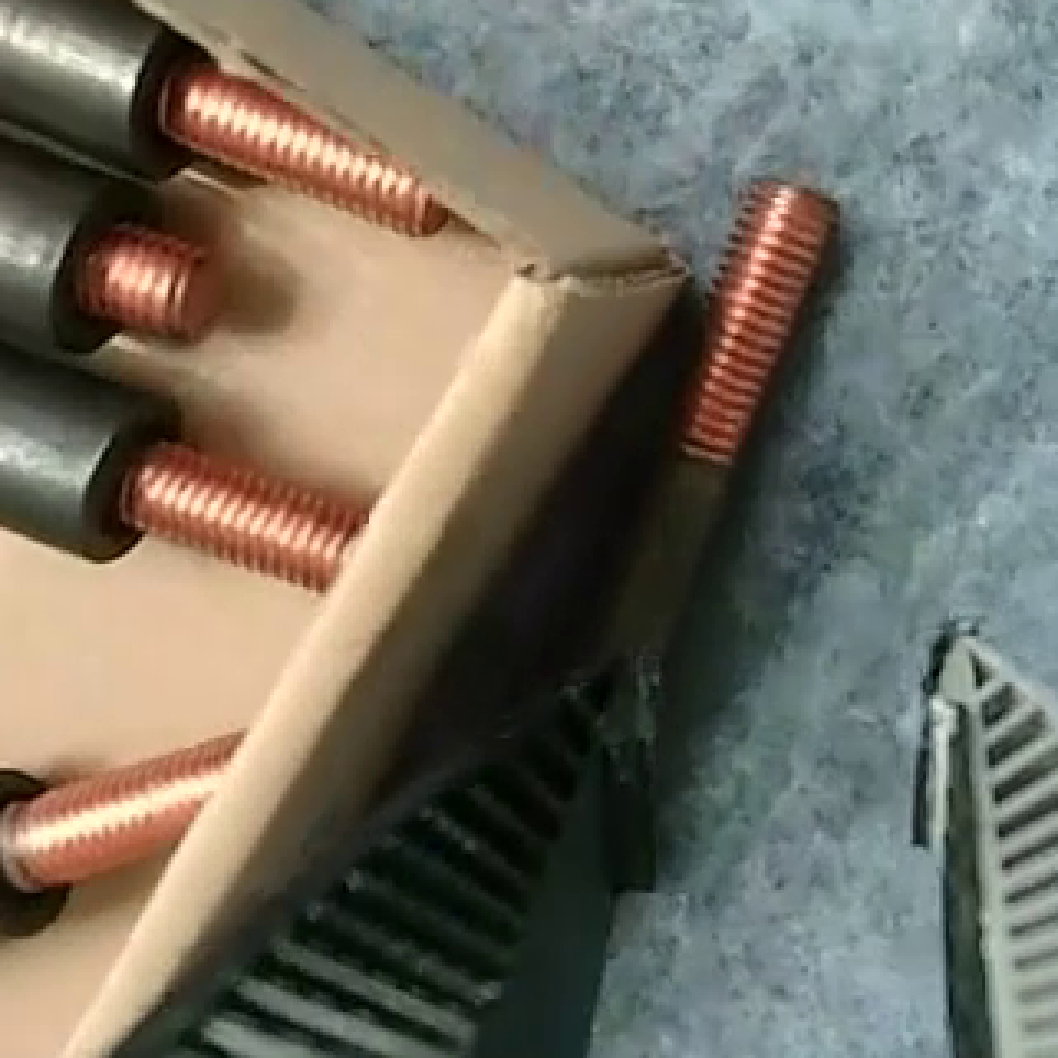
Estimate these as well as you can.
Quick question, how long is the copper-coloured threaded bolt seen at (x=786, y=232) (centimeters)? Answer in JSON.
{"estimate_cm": 2.8}
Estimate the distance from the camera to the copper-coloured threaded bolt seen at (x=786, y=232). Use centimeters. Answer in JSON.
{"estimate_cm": 14.1}
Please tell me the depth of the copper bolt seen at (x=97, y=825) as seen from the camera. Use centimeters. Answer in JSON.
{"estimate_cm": 15.3}
